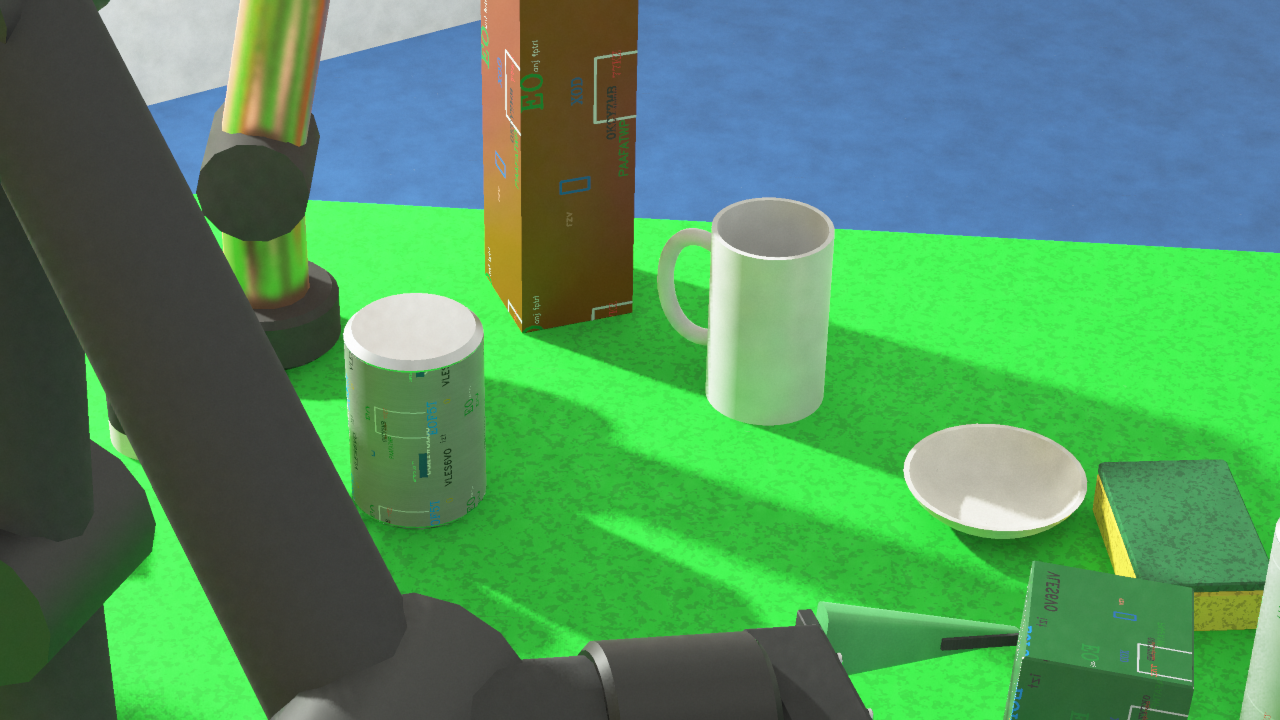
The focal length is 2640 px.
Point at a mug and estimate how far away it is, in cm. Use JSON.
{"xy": [760, 307], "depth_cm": 147.5}
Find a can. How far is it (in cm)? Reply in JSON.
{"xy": [416, 410], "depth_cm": 138.2}
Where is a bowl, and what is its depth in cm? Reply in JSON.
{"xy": [995, 480], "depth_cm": 147.1}
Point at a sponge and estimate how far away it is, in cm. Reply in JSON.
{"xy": [1184, 535], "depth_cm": 138.4}
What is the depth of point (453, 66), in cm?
395.5
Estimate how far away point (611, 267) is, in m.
1.592
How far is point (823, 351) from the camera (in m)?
1.515
